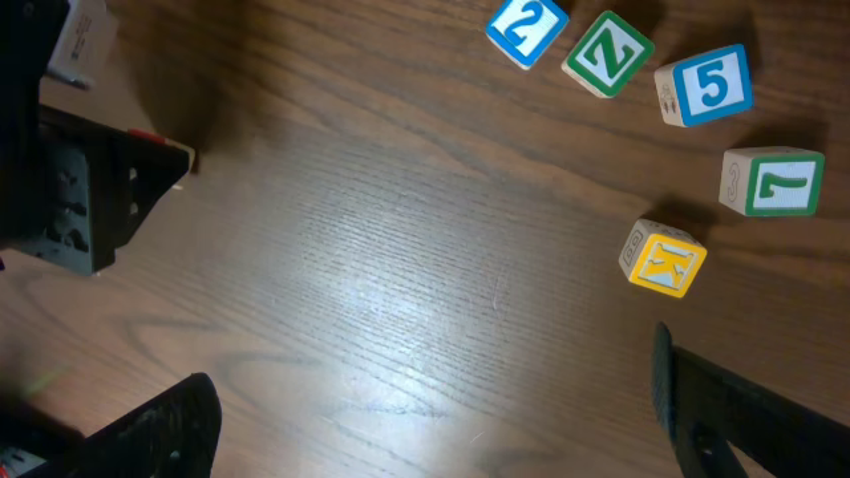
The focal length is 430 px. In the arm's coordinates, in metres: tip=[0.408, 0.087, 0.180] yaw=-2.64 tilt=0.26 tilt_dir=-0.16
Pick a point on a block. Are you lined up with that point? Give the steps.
Block: at (704, 85)
Spot straight below the gripper: (483, 214)
Gap right in the image ~ 0.102 m
Gap up in the image ~ 0.074 m
Image right, in the arm's axes = (cos(yaw), sin(yaw)) = (cos(-2.64), sin(-2.64)) = (-0.877, -0.481)
Image up, in the arm's axes = (-sin(yaw), cos(yaw)) = (0.481, -0.877)
Move = gap right * image right + gap up * image up = 0.102 * (-0.877, -0.481) + 0.074 * (0.481, -0.877) = (-0.054, -0.114) m
New position = tip + move = (0.408, 0.087) + (-0.054, -0.114) = (0.354, -0.027) m
Distance to move = sqrt((-0.054)**2 + (-0.114)**2) = 0.126 m
Lined up (within 0.02 m)? 0.126 >= 0.02, so no
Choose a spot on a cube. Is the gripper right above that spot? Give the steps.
Cube: at (772, 177)
Spot straight below the gripper: (483, 214)
Gap right in the image ~ 0.139 m
Gap up in the image ~ 0.032 m
Image right, in the arm's axes = (cos(yaw), sin(yaw)) = (cos(-2.64), sin(-2.64)) = (-0.877, -0.481)
Image up, in the arm's axes = (-sin(yaw), cos(yaw)) = (0.481, -0.877)
Move = gap right * image right + gap up * image up = 0.139 * (-0.877, -0.481) + 0.032 * (0.481, -0.877) = (-0.107, -0.095) m
New position = tip + move = (0.408, 0.087) + (-0.107, -0.095) = (0.301, -0.008) m
Distance to move = sqrt((-0.107)**2 + (-0.095)**2) = 0.143 m
Lined up (within 0.02 m)? 0.143 >= 0.02, so no
